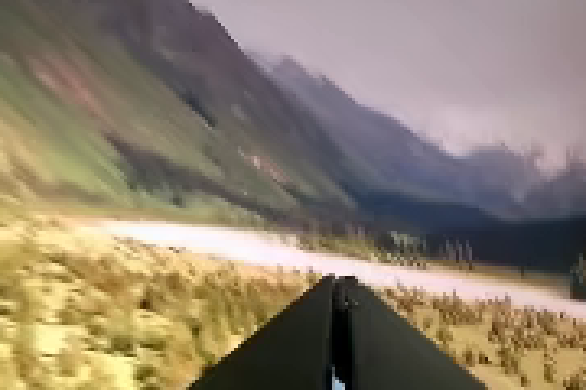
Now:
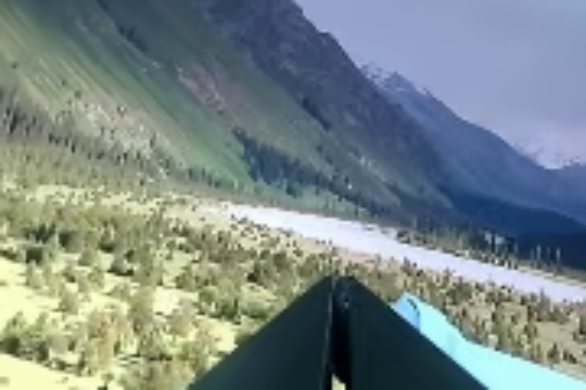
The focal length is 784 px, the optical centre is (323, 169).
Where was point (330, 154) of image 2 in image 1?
[219, 155]
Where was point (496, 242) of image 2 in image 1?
[404, 241]
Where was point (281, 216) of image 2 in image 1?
[168, 231]
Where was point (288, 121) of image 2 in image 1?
[168, 119]
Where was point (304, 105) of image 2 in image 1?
[186, 99]
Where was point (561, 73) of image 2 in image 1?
[464, 51]
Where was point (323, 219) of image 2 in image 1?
[216, 231]
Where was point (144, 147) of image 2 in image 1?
[0, 161]
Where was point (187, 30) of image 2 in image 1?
[43, 16]
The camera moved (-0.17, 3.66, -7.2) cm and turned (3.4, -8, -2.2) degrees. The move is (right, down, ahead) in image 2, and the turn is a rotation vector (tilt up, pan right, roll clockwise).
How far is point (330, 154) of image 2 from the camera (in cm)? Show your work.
Same point in image 1: (219, 155)
Lens distortion: small
With the camera's turn undone = (219, 155) rotated by (-3.4, 8, 2.2) degrees = (329, 200)
Disparity in y = 200 - 154 = 46 px
Pixels from centre = 200 - 169 = 31 px
Depth = (focal length * move down - pixels from centre * move ahead) / disparity = (784 * 3.66 - 31 * (-7.2)) / 46 = (2869.44 - (-223.2)) / 46 = 3092.64 / 46 = 67.2 cm
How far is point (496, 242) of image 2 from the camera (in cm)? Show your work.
Same point in image 1: (404, 241)
Lens distortion: small
With the camera's turn undone = (404, 241) rotated by (-3.4, 8, 2.2) degrees = (514, 296)
Disparity in y = 296 - 242 = 54 px
Pixels from centre = 296 - 169 = 127 px
Depth = (focal length * move down - pixels from centre * move ahead) / disparity = (784 * 3.66 - 127 * (-7.2)) / 54 = (2869.44 - (-914.4)) / 54 = 3783.84 / 54 = 70.1 cm
